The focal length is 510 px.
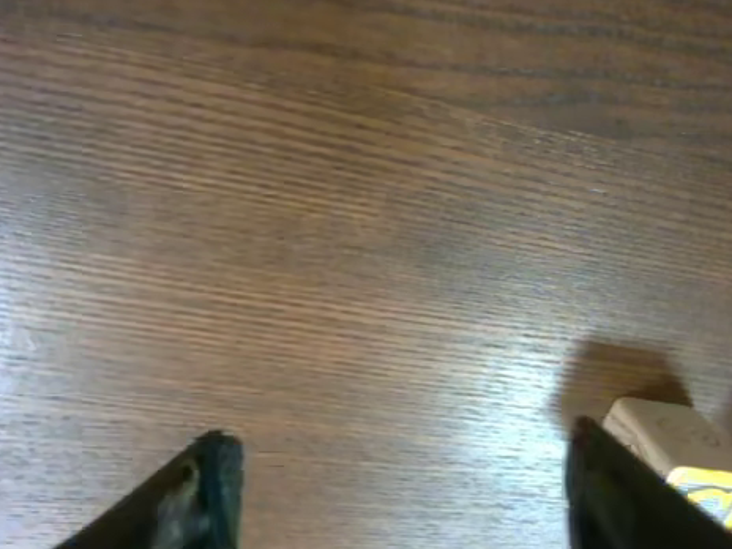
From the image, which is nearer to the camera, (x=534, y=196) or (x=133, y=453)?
(x=534, y=196)

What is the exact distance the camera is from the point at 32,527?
0.163 metres

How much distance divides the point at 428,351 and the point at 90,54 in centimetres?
10.8

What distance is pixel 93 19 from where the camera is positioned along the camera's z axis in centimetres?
10.7

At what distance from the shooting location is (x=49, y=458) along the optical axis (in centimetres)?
15.2

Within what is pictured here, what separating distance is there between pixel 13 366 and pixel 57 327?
18 millimetres

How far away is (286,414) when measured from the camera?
0.151 meters

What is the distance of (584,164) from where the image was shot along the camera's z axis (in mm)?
126

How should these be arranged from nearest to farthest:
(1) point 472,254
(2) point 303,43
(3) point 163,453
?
1. (2) point 303,43
2. (1) point 472,254
3. (3) point 163,453

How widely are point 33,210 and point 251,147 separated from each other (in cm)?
5.3

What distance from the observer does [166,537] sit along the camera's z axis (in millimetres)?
65

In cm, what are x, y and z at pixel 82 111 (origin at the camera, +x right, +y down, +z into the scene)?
(-6.2, -3.6, 11.4)

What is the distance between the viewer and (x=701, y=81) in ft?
0.390

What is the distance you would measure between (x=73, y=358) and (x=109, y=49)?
8.0 centimetres

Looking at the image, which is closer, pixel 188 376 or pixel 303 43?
pixel 303 43

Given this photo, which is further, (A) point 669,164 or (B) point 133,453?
(B) point 133,453

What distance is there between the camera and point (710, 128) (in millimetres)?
124

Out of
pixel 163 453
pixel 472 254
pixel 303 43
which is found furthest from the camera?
pixel 163 453

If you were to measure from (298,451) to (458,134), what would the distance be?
10.4 cm

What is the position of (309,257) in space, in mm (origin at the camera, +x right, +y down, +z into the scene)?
(-14, -4, 132)

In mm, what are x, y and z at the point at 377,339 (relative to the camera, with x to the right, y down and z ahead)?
(3, 18, 143)

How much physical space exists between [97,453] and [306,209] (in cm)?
9.8

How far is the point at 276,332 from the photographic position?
0.140 meters
